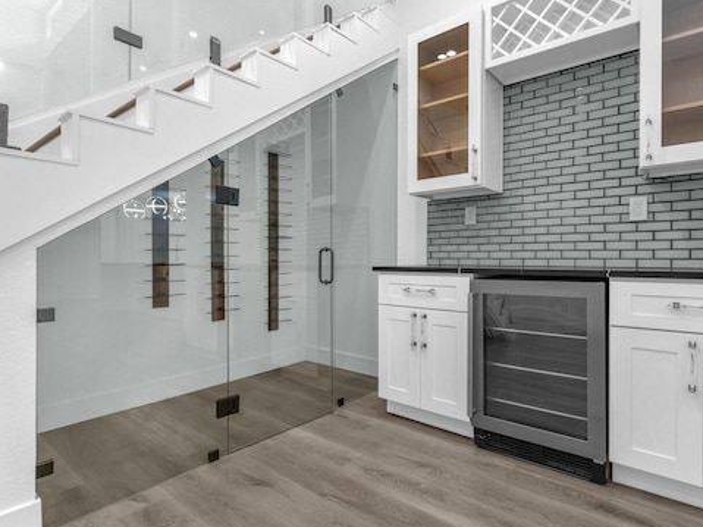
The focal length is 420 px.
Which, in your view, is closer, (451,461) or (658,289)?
(658,289)

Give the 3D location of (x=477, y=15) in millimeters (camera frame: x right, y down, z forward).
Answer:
(784, -1518, 2587)

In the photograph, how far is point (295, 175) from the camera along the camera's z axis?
2.66 metres

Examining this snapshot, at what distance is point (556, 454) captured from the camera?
1940 millimetres

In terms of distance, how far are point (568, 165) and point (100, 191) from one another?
244 centimetres

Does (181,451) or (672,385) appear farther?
(181,451)

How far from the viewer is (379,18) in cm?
332

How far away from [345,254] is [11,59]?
201 centimetres

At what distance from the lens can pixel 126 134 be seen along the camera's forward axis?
1.86 meters

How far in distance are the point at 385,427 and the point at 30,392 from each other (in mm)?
1742

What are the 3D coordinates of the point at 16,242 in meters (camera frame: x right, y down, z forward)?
(-1.16, -0.07, 1.60)

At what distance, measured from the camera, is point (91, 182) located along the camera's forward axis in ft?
5.78

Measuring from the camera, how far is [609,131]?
7.61ft

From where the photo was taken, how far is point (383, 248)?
3.29 metres

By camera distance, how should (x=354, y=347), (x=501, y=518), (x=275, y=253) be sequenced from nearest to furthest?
(x=501, y=518) → (x=275, y=253) → (x=354, y=347)

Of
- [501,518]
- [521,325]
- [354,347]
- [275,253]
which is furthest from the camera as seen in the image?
[354,347]

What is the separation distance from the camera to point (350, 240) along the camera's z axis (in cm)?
308

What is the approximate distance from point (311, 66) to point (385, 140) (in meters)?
0.84

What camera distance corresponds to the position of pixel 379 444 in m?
2.33

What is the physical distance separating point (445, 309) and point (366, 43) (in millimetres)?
2070

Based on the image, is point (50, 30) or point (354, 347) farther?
point (354, 347)

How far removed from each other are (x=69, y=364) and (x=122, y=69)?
1.59 meters

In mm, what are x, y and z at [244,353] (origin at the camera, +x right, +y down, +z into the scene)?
(-581, 498, 2391)
